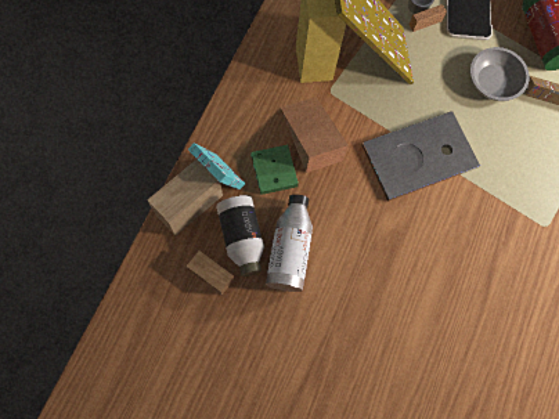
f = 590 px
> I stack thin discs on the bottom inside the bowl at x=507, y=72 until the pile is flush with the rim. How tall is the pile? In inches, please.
0.8
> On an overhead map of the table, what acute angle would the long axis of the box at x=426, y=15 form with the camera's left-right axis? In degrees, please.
24
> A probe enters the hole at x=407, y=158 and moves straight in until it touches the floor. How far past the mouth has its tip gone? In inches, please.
0.2
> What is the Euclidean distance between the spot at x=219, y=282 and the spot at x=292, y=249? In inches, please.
4.5
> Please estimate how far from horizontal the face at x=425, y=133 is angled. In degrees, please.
0
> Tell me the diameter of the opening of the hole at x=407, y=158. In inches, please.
2.0
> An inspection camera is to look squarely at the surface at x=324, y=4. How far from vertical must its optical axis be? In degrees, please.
0
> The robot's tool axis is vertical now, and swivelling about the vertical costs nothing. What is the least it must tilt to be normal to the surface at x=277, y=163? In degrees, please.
1
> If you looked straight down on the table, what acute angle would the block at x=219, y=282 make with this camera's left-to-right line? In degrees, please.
36
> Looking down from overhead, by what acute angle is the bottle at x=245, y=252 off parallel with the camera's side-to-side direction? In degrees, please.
76
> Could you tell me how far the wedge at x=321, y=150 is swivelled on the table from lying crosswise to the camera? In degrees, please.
70
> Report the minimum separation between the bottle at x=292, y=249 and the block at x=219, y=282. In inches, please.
1.9
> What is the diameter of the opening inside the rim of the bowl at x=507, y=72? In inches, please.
3.4
